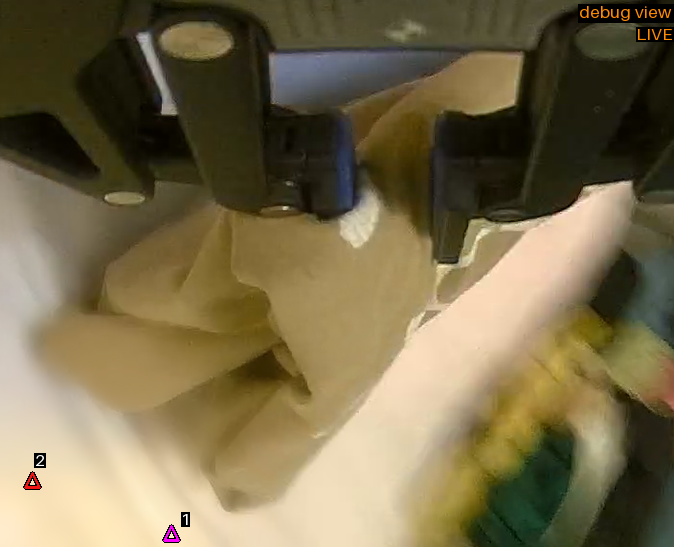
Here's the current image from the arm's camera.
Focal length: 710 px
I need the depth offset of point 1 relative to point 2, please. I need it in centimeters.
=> The distance from the camera to point 1 exceeds that to point 2 by 5.5 cm.
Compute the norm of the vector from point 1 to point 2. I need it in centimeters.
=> The Euclidean distance from point 1 to point 2 measures 7.9 cm.
